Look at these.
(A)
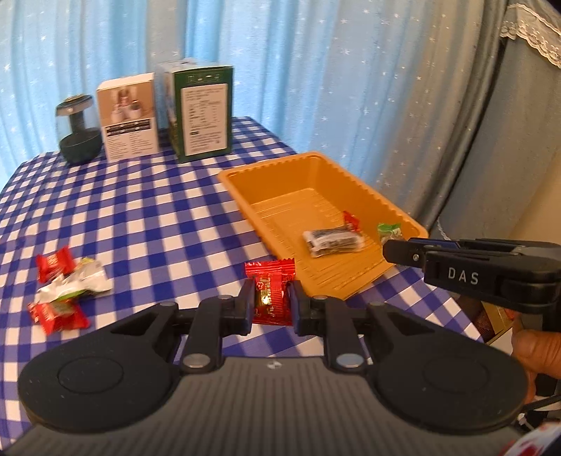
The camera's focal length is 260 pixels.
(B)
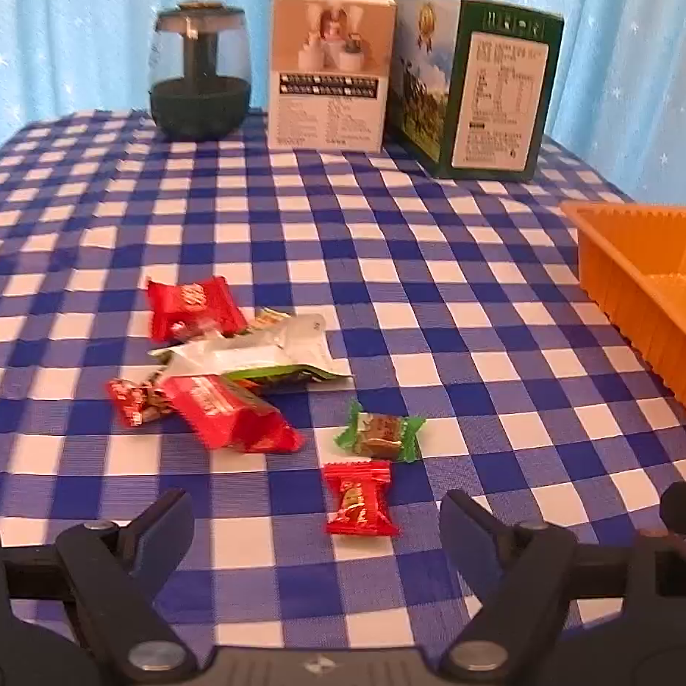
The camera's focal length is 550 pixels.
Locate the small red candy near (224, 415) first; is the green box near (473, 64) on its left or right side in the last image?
right
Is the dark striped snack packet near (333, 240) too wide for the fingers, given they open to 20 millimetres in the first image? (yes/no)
yes
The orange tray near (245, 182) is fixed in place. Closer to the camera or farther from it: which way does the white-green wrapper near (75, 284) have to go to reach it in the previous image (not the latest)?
farther
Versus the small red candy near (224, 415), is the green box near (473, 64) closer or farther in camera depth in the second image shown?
farther
